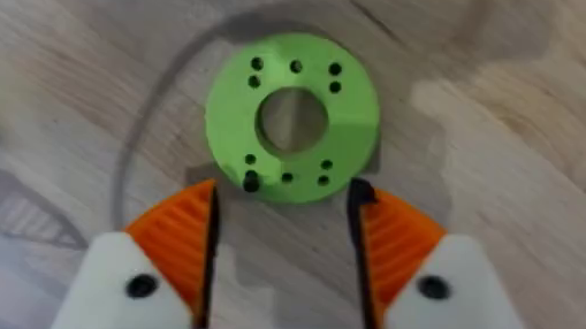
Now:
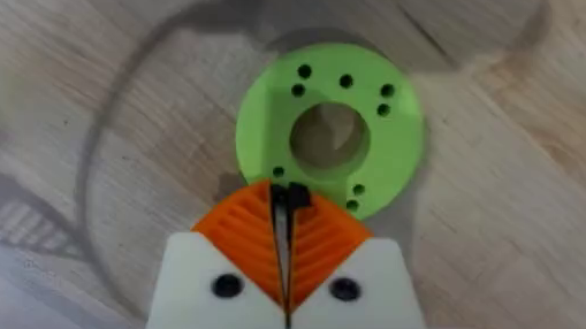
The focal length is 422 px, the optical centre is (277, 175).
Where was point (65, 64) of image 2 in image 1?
[52, 68]
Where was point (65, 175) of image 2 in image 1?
[57, 169]
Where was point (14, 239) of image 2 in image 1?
[15, 231]
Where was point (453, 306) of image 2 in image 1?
hidden
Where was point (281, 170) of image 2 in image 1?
[253, 157]
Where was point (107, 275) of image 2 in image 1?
hidden
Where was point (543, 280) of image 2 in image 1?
[515, 250]
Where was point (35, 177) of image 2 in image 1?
[31, 173]
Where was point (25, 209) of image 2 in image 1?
[24, 202]
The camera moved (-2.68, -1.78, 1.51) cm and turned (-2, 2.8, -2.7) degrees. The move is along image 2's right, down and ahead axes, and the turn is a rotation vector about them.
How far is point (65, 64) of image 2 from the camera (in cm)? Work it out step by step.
Same point in image 1: (52, 68)
Lens distortion: small
Without the rotation = (52, 68) rotated by (2, -2.8, 2.7) degrees = (28, 38)
Disparity in x = 28 - 65 = -37 px
Pixels from centre = 28 - 277 = -249 px
Depth = (focal length * move right - pixels from centre * move ahead) / disparity = (422 * (-2.68) - (-249) * 1.51) / (-37) = (-1130.96 - (-375.99)) / (-37) = -754.97 / (-37) = 20.4 cm
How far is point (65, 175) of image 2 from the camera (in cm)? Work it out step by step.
Same point in image 1: (57, 169)
Lens distortion: small
Without the rotation = (57, 169) rotated by (2, -2.8, 2.7) degrees = (31, 143)
Disparity in x = 31 - 65 = -34 px
Pixels from centre = 31 - 277 = -246 px
Depth = (focal length * move right - pixels from centre * move ahead) / disparity = (422 * (-2.68) - (-246) * 1.51) / (-34) = (-1130.96 - (-371.46)) / (-34) = -759.5 / (-34) = 22.3 cm
